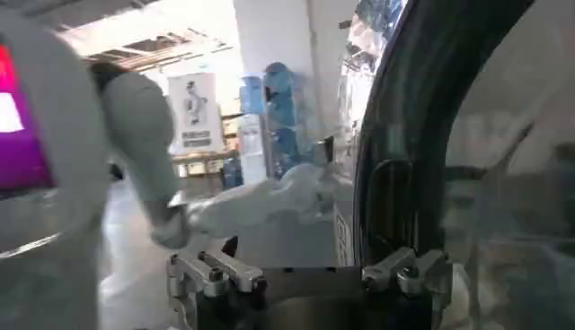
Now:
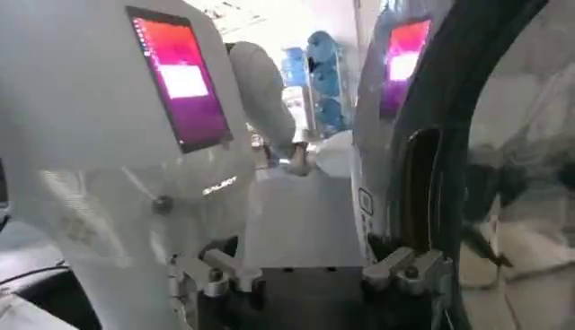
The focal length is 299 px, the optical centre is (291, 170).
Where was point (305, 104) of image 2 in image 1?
[262, 132]
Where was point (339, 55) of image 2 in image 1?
[295, 86]
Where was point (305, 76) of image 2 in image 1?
[261, 105]
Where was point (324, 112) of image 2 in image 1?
[280, 141]
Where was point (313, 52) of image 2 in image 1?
[269, 82]
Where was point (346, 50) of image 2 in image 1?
[303, 83]
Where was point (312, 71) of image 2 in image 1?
[269, 100]
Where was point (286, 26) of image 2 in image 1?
[245, 55]
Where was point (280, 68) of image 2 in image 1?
[238, 96]
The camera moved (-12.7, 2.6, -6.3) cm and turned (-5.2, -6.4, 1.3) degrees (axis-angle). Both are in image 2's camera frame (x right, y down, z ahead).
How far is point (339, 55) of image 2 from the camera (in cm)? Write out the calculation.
Match in image 1: (295, 86)
Lens distortion: small
Corrected for the turn = (295, 86) rotated by (5.2, 6.4, -1.3) degrees = (327, 55)
Disparity in x = 327 - 339 = -12 px
Pixels from centre = 327 - 291 = 36 px
Depth = (focal length · move right - pixels from centre · move ahead) / disparity = (299 · (-12.7) - 36 · (-6.3)) / (-12) = (-3797.3 - (-226.8)) / (-12) = -3570.5 / (-12) = 297.5 cm
